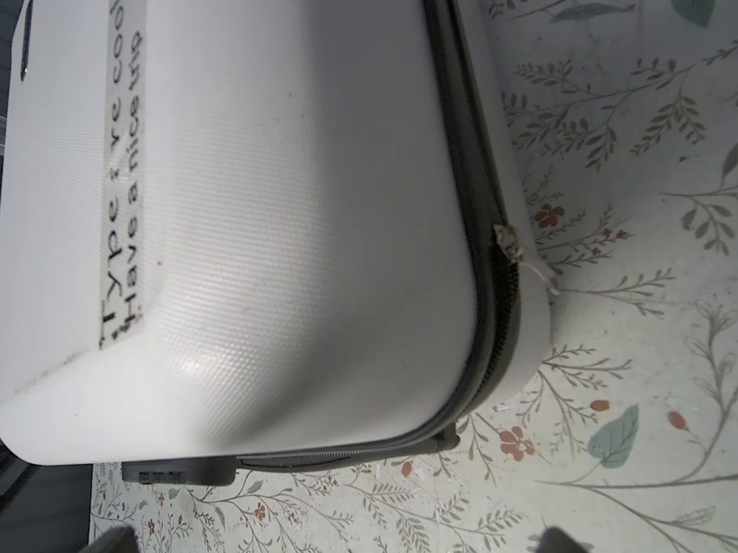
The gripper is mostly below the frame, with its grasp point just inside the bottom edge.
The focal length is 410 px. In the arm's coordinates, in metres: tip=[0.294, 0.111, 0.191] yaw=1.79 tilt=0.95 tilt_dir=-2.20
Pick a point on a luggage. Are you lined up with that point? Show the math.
Luggage: at (266, 300)
Where the gripper would land if it went straight down: (552, 463)
Offset right in the image ≈ -0.001 m
Offset up in the image ≈ 0.054 m
Image right, in the arm's axes = (cos(yaw), sin(yaw)) = (cos(1.79), sin(1.79)) = (-0.217, 0.976)
Image up, in the arm's axes = (-sin(yaw), cos(yaw)) = (-0.976, -0.217)
Move = offset right × image right + offset up × image up = -0.001 × (-0.217, 0.976) + 0.054 × (-0.976, -0.217) = (-0.052, -0.013) m
Goal = tip + move = (0.294, 0.111) + (-0.052, -0.013) = (0.242, 0.098) m
Distance to move = √((-0.052)² + (-0.013)²) = 0.054 m
Lined up (within 0.02 m)? 0.054 ≥ 0.02, so no
